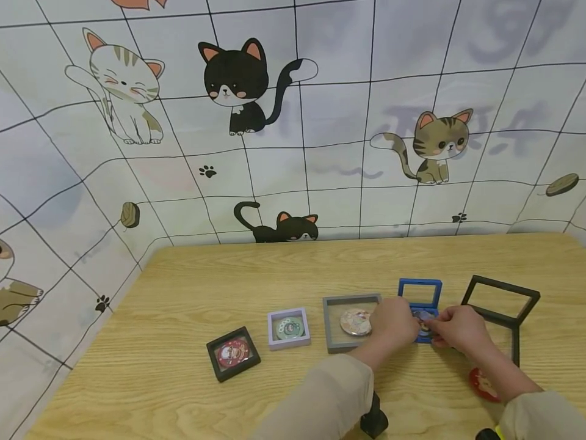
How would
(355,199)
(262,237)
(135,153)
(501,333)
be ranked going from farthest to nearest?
(262,237) → (355,199) → (135,153) → (501,333)

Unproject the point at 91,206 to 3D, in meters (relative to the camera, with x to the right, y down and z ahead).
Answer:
(-0.361, -0.027, 0.539)

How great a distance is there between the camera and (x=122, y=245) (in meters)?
0.616

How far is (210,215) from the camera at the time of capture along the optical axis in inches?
27.23

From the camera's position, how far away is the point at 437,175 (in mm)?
599

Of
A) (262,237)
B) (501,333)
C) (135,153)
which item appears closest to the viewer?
(501,333)

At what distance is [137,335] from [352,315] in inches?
15.53

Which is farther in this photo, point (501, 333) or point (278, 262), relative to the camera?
point (278, 262)

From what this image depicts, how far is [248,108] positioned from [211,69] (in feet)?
0.288

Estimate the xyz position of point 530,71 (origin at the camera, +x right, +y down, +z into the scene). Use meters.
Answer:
(0.399, -0.278, 0.470)

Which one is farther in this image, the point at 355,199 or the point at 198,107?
the point at 355,199

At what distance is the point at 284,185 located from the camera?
631 mm

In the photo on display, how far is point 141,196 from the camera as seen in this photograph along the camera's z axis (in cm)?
64.8

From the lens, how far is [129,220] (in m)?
0.634

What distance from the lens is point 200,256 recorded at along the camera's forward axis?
0.713 meters

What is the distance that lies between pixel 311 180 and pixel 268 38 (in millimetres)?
288

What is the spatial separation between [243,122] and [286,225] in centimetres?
28.5

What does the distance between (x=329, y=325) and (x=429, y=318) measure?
0.550 feet

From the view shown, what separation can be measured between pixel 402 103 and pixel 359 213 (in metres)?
0.276

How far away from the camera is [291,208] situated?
2.227 ft

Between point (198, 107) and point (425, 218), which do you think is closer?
point (198, 107)

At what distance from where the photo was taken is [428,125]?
1.745 feet

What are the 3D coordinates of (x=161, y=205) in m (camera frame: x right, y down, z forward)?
(-0.295, -0.037, 0.670)
